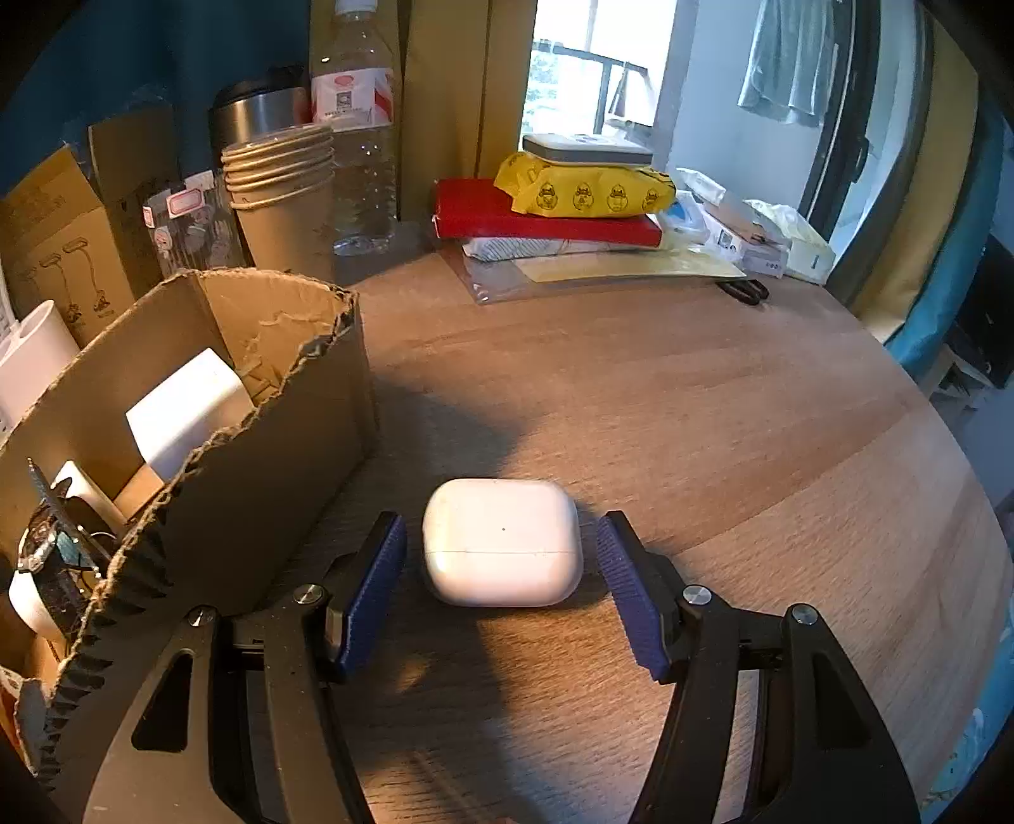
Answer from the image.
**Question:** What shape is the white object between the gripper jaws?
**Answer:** A rounded rectangle

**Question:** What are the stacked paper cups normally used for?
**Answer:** Holding drinks

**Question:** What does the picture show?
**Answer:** A gripper's two jaws are on either side of a small white case on a wooden table, with a cardboard box, paper cups, a bottle and other items around it.

**Question:** Check whether the width of the white earbud case at x=501, y=539 is under 9 cm. Answer yes or no.
**Answer:** yes

